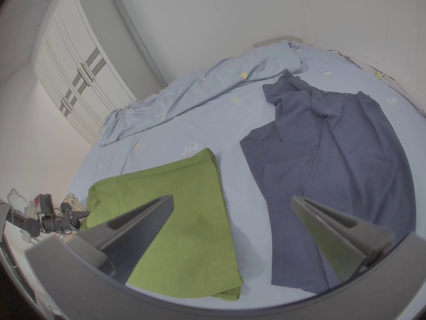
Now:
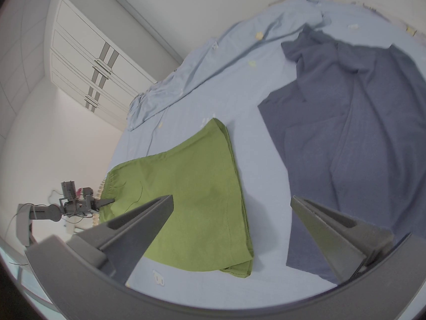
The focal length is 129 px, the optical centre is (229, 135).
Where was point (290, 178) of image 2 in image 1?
[269, 208]
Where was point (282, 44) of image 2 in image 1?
[264, 86]
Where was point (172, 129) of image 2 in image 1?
[151, 154]
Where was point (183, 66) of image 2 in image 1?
[168, 90]
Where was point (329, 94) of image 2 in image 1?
[302, 136]
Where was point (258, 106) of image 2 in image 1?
[240, 142]
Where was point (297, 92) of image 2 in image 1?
[274, 133]
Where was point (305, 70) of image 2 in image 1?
[283, 113]
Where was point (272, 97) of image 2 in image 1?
[252, 135]
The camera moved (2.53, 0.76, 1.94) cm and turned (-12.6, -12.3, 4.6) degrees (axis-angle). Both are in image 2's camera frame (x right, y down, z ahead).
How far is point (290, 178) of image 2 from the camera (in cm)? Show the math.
Match in image 1: (269, 208)
Lens distortion: too large to triangulate
Depth by eye: about 16.1 cm
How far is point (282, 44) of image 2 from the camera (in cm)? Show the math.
Match in image 1: (264, 86)
Lens distortion: too large to triangulate
Depth by eye: about 33.0 cm
